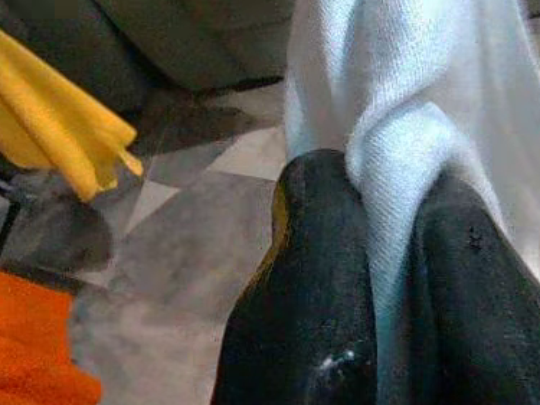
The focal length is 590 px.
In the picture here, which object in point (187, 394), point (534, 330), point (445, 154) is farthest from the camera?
point (187, 394)

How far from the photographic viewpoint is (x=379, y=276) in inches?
2.81

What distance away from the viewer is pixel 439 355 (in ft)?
0.20

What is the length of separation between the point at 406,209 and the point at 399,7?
0.03 m

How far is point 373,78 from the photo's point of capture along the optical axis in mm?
82

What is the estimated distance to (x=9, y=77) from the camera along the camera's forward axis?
79.5cm

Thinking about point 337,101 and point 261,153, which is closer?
point 337,101

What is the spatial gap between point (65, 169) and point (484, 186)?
2.797ft

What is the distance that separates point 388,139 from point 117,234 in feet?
3.91

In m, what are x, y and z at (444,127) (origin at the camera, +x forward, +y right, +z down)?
(0.080, 0.025, -0.011)

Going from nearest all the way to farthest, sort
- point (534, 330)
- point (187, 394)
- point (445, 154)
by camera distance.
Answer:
point (534, 330)
point (445, 154)
point (187, 394)

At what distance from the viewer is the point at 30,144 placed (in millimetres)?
884

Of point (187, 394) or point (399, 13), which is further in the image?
point (187, 394)

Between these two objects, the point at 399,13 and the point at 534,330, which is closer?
the point at 534,330

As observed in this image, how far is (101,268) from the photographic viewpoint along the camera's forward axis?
1188 mm

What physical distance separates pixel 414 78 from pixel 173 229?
3.642ft

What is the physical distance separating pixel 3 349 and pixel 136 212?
477mm

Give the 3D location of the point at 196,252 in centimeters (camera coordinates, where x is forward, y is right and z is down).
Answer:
(111.4, -13.4, 9.1)

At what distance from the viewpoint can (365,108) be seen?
8.1 cm

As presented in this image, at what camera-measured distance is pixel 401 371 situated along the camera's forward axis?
2.77 inches

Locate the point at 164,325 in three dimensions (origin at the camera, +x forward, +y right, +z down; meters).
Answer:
(1.057, -0.180, 0.210)

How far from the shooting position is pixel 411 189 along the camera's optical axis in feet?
0.24
